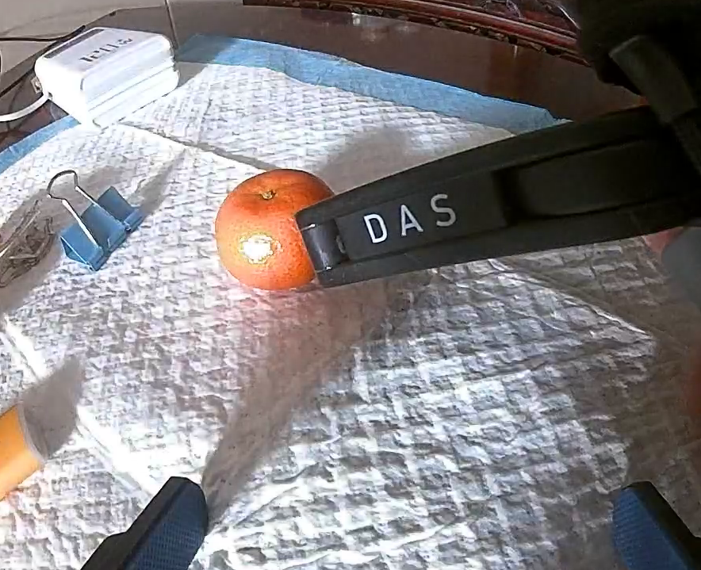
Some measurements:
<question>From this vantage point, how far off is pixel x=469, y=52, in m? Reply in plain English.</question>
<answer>The distance between the lens and pixel x=469, y=52 is 0.294 metres.</answer>
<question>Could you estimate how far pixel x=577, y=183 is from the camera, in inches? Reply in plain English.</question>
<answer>Pixel x=577, y=183 sits 2.6 inches from the camera.</answer>
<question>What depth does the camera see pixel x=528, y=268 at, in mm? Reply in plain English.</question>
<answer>Pixel x=528, y=268 appears at a camera distance of 152 millimetres.</answer>
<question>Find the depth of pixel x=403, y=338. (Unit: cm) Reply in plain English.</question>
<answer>Pixel x=403, y=338 appears at a camera distance of 13.5 centimetres.</answer>
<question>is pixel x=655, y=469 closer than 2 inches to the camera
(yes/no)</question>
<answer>no</answer>
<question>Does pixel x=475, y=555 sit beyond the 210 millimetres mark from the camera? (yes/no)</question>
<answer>no</answer>
